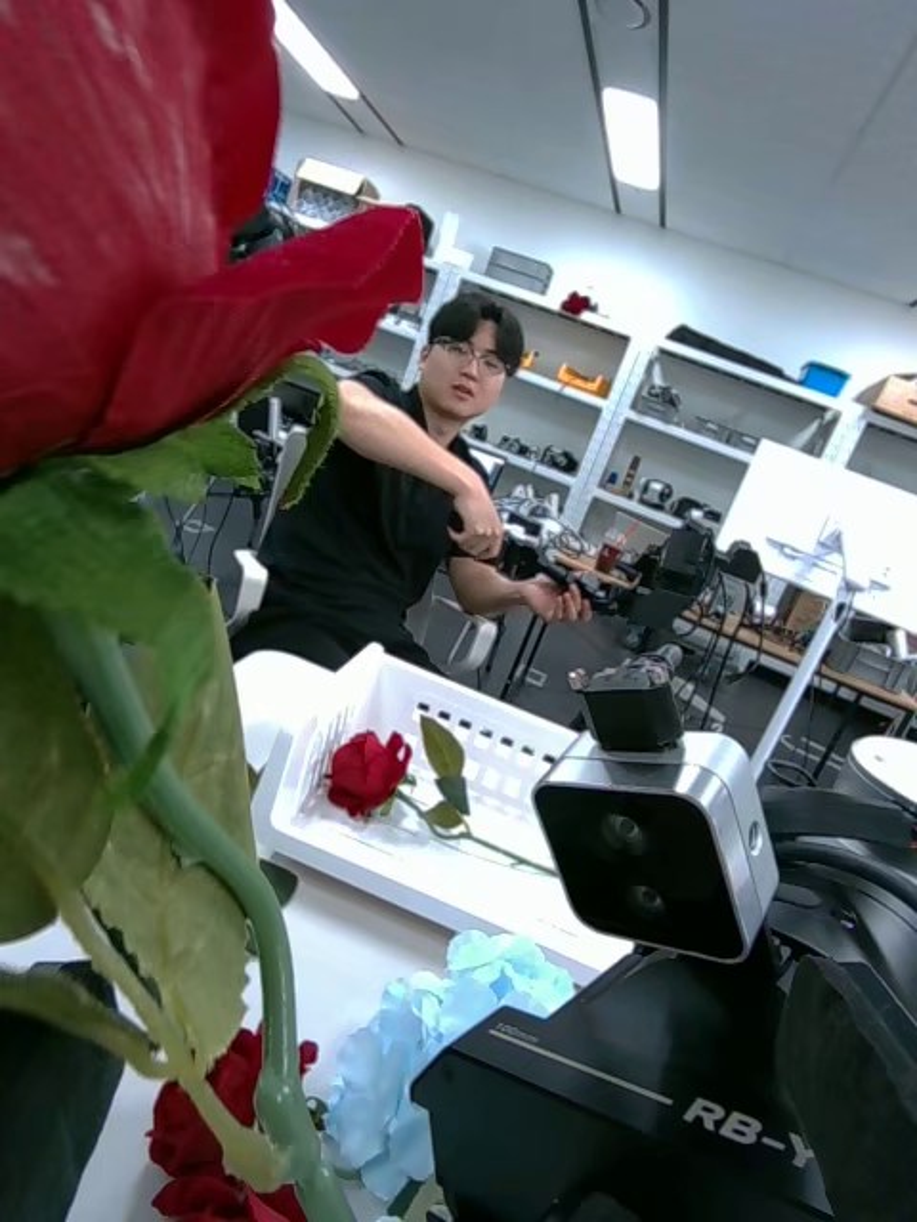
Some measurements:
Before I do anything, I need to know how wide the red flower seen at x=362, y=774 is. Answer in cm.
8.9cm
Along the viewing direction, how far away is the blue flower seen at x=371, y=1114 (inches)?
16.6in
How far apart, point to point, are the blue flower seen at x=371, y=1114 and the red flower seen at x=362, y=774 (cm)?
31.3cm
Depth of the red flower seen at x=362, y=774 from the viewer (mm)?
701mm
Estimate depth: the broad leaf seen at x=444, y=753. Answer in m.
0.710m
